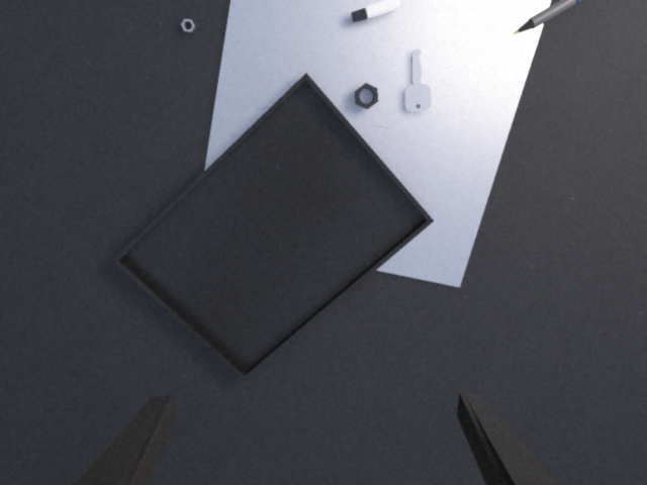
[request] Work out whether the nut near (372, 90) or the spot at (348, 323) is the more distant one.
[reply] the spot at (348, 323)
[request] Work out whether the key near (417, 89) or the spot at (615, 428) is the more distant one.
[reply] the spot at (615, 428)
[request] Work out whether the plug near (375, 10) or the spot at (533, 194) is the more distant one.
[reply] the spot at (533, 194)
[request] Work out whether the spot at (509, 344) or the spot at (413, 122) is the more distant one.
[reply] the spot at (509, 344)
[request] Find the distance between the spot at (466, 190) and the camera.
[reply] 43.7 cm
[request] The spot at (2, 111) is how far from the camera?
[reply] 41.0 cm
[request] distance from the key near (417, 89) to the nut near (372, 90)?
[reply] 4.1 cm
